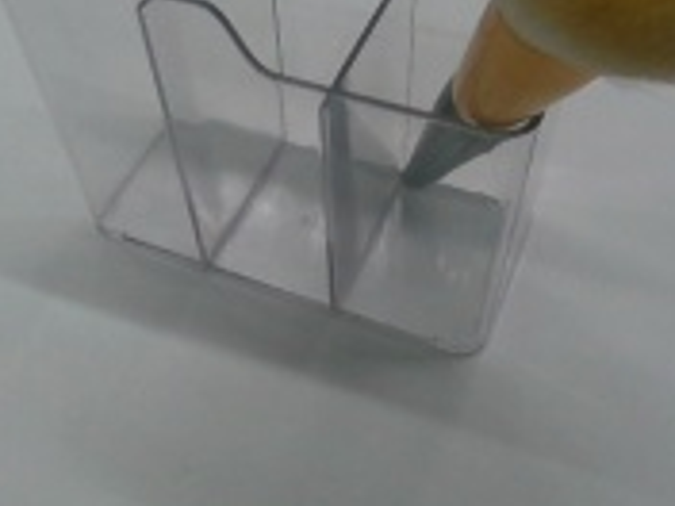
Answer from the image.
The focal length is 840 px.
Is the spot at [90, 13] further away from the camera than the spot at [262, 469]? Reply YES or NO.
=> NO
How far is the spot at [646, 488] located from the spot at [201, 492]?
=> 4 in
Depth estimate for the spot at [657, 17], please.
=> 4 in
The spot at [581, 228] or the spot at [201, 492], farther from camera?
=> the spot at [581, 228]
what is distance of the spot at [646, 488] to the camera
=> 8 in
